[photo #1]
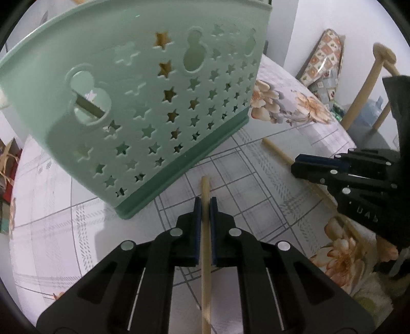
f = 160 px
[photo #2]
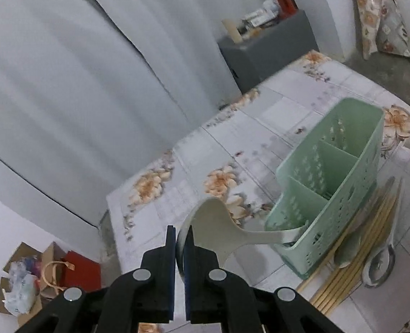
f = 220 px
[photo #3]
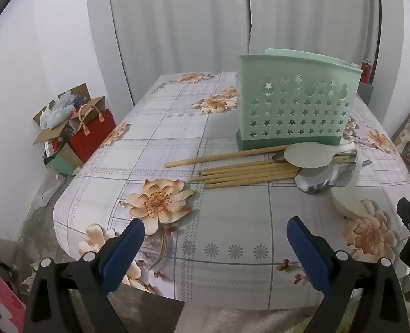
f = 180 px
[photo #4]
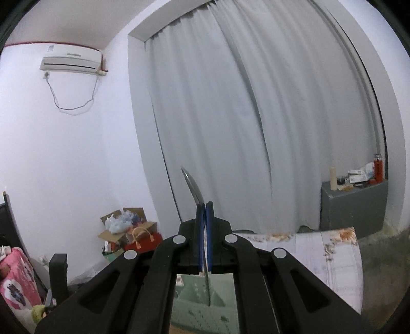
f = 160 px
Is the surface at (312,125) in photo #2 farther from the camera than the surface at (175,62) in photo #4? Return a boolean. false
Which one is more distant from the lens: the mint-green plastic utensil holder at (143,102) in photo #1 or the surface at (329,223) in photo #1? surface at (329,223) in photo #1
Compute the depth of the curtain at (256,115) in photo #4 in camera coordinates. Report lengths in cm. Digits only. 109.4
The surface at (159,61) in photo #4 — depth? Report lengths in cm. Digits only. 137.5
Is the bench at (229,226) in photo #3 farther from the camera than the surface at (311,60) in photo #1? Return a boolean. false
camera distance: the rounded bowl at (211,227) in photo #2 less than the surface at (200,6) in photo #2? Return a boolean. true
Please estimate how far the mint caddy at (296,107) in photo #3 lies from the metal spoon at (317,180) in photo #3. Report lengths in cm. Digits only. 10.3
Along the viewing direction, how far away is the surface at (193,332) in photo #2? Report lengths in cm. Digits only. 27.4
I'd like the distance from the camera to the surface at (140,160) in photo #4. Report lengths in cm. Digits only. 131.9
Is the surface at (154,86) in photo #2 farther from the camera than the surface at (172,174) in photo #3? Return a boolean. true
